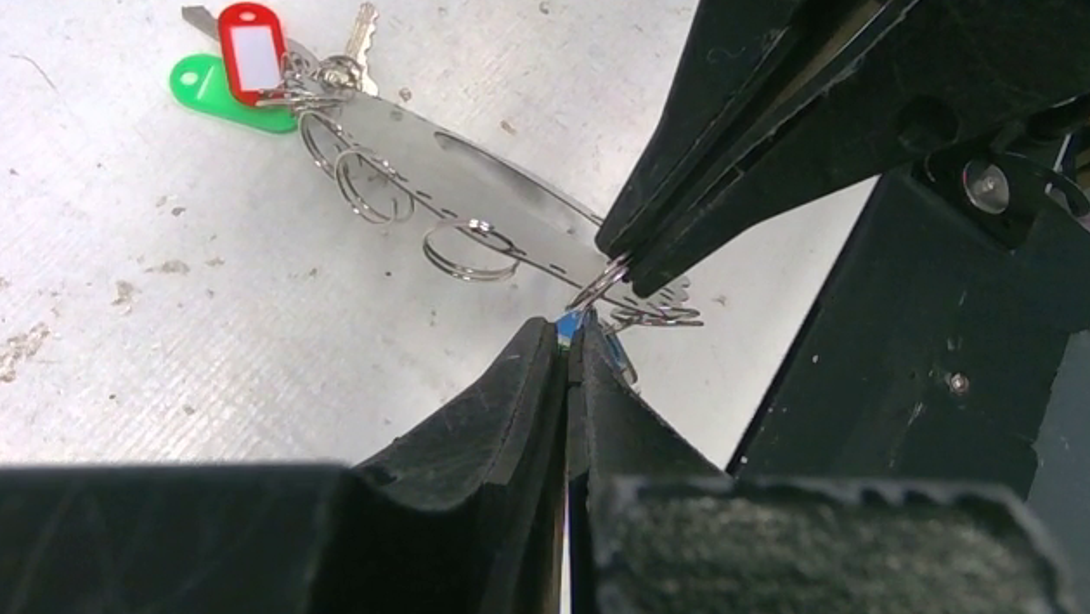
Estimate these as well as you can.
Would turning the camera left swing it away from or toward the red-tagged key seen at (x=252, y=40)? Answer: Toward
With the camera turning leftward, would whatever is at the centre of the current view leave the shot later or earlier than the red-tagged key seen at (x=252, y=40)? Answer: Earlier
